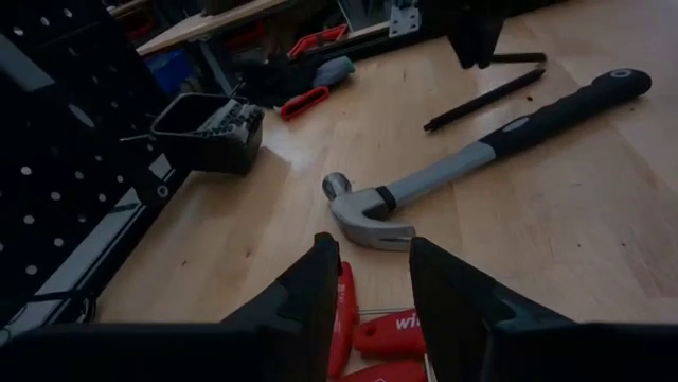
Operator: Give the horizontal offset in the image from the fingertips to the red handle at 346,306.
Robot: Left 7mm.
Operator: how far is the red handle at 346,306 in front of gripper along the direction its pointing
A) 28mm B) 50mm C) 88mm D) 157mm
Robot: C) 88mm
Operator: How far do you have to raise or lower the gripper, in its own frame, to point straight at the red handle at 346,306?
A) down 89mm B) up 89mm
Robot: A) down 89mm
